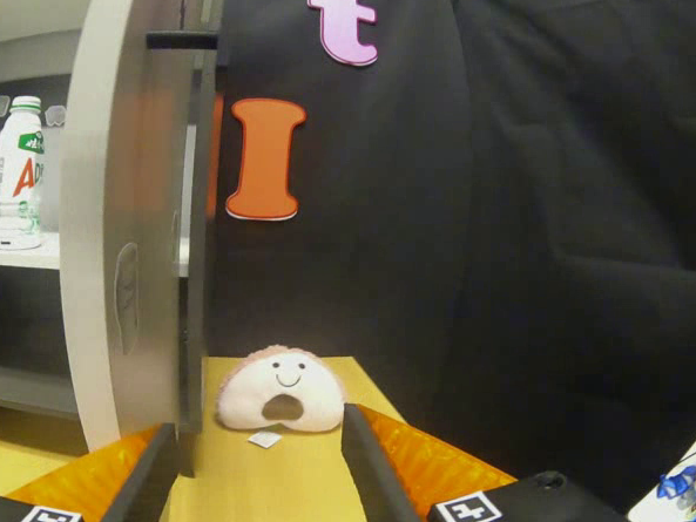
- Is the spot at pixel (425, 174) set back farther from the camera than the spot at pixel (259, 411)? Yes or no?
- yes
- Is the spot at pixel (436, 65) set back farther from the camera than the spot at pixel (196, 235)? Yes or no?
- yes
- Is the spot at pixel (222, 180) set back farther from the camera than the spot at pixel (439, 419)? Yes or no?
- no
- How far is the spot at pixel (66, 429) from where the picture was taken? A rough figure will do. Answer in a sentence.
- The spot at pixel (66, 429) appears at a camera distance of 16 in.
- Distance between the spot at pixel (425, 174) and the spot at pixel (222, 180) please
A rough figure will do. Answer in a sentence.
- A string stretched from the spot at pixel (425, 174) to the spot at pixel (222, 180) would measure 21 in.
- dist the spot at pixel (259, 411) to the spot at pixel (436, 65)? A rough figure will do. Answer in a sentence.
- A string stretched from the spot at pixel (259, 411) to the spot at pixel (436, 65) would measure 43 in.
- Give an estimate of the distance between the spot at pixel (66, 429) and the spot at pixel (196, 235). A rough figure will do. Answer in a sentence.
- The spot at pixel (66, 429) and the spot at pixel (196, 235) sit about 18 in from each other.
